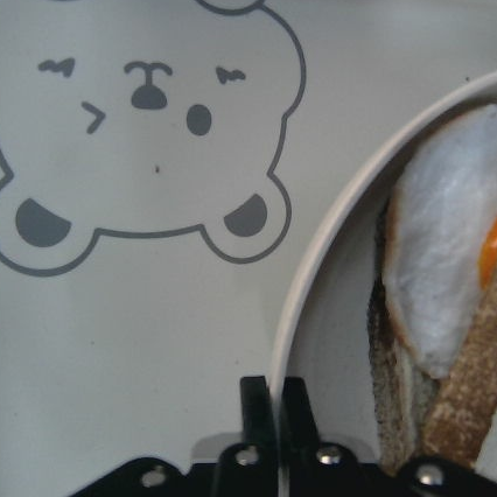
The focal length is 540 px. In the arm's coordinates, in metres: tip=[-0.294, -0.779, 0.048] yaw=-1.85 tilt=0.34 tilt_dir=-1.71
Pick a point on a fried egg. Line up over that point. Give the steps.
Fried egg: at (447, 252)
Spot straight below the gripper: (223, 366)
Error right in the picture ≈ 0.051 m
Error up in the picture ≈ 0.046 m
Picture right, in the arm's axes = (cos(yaw), sin(yaw)) = (cos(-1.85), sin(-1.85)) = (-0.276, -0.961)
Picture up, in the arm's axes = (-sin(yaw), cos(yaw)) = (0.961, -0.276)
Move = error right × picture right + error up × picture up = 0.051 × (-0.276, -0.961) + 0.046 × (0.961, -0.276) = (0.030, -0.062) m
New position = tip + move = (-0.294, -0.779) + (0.030, -0.062) = (-0.264, -0.841) m
Length of the move = √(0.030² + (-0.062)²) = 0.069 m
Lined up already (within 0.02 m)? 0.069 ≥ 0.02, so no
